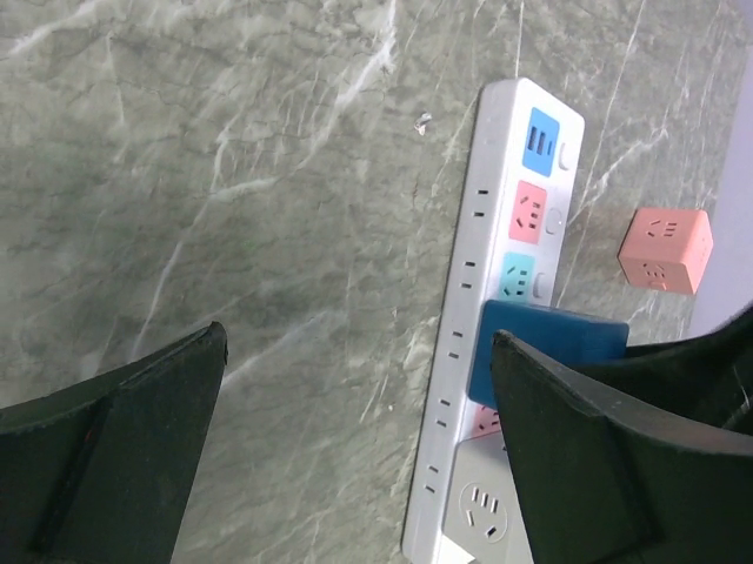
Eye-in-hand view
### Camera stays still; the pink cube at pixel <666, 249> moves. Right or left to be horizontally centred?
left

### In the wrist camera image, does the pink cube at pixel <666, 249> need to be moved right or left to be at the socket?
left

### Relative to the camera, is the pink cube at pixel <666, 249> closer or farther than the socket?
farther

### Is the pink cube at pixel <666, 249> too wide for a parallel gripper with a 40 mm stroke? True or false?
true

